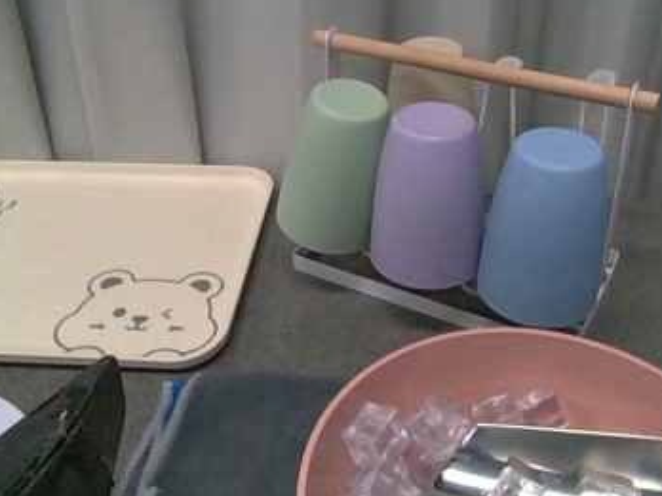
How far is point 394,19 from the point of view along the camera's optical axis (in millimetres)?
664

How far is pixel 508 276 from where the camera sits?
0.464 m

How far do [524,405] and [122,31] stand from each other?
1.519ft

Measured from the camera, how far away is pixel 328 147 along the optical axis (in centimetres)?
49.6

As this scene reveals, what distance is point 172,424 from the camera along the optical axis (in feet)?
1.493

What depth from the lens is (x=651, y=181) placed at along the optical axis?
735mm

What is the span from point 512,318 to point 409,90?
0.641 ft

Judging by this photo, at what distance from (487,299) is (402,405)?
128mm

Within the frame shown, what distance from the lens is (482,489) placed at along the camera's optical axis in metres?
0.335

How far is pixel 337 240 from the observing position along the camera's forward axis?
0.536 m

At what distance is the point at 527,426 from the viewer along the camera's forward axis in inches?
13.94

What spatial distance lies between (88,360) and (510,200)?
11.89 inches

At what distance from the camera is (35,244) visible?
0.647 metres

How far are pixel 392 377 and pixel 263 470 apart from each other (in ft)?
0.347

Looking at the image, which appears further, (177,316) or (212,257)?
(212,257)

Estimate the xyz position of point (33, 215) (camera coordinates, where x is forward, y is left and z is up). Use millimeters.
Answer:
(687, 267, 30)

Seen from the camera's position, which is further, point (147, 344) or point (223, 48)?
point (223, 48)

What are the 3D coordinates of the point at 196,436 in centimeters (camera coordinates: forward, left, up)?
(45.1, 7.8, -11.0)

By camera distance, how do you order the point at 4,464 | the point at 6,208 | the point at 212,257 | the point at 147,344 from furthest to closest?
the point at 6,208
the point at 212,257
the point at 147,344
the point at 4,464

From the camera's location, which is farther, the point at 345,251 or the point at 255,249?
the point at 255,249

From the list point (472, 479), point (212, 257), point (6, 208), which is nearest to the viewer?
point (472, 479)

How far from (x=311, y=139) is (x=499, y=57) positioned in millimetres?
232

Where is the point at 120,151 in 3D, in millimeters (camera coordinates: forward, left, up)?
(732, 202, 94)
